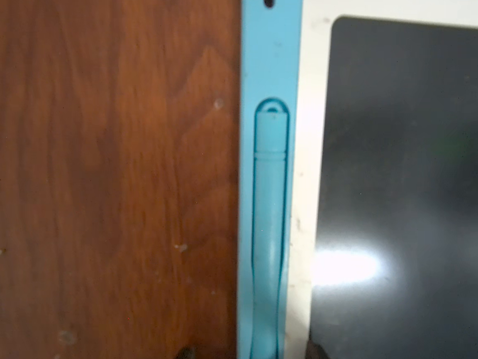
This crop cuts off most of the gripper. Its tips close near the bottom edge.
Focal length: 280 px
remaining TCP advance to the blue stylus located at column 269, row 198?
About 1.3 centimeters along the axis.
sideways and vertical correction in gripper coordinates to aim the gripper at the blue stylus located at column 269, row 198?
It's 0.5 centimeters to the right and 4.9 centimeters up.
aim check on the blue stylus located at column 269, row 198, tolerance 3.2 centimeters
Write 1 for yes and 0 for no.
0
